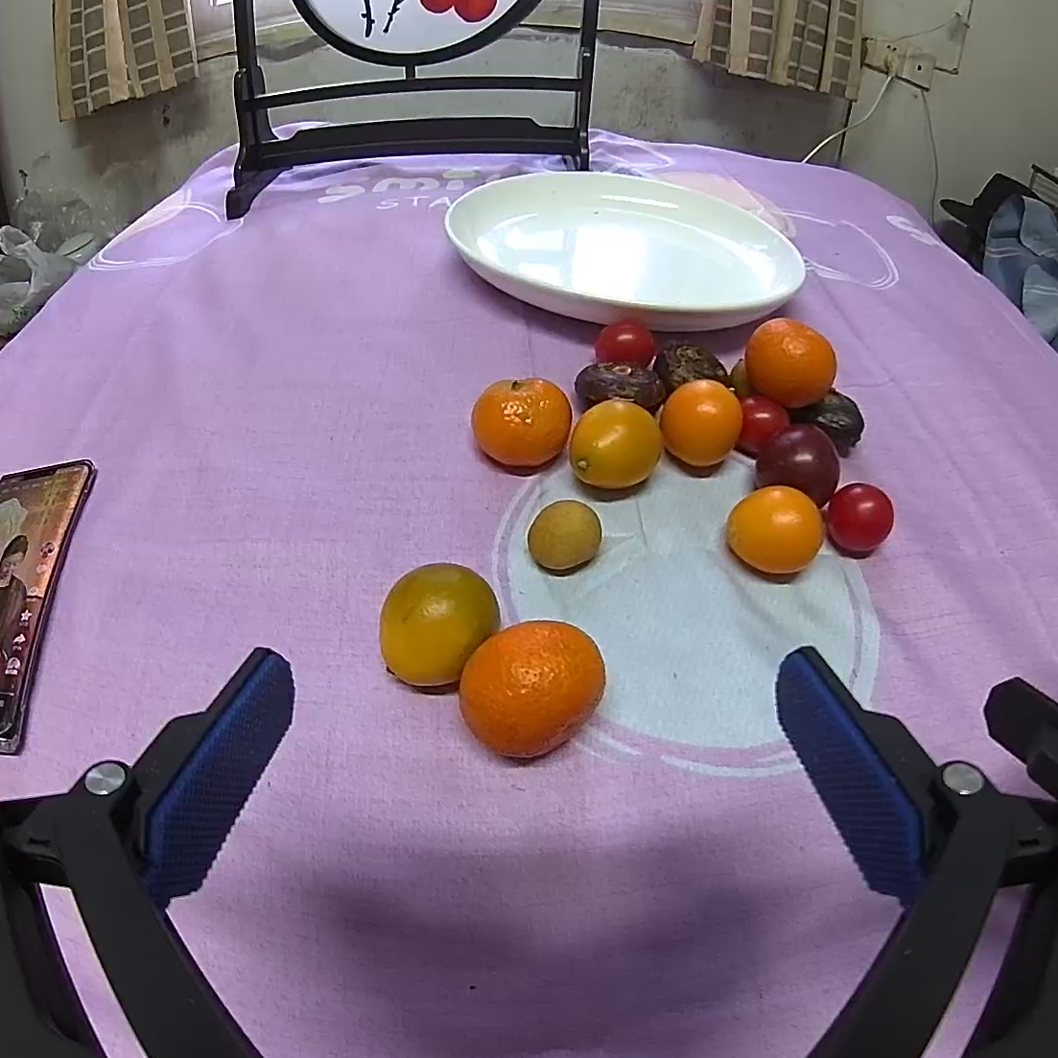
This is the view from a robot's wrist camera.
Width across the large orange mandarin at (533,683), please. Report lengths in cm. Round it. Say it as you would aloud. Four centimetres
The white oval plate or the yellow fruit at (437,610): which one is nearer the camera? The yellow fruit
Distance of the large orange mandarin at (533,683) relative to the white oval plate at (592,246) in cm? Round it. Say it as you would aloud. Thirty-five centimetres
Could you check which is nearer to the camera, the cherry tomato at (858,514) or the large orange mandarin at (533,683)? The large orange mandarin
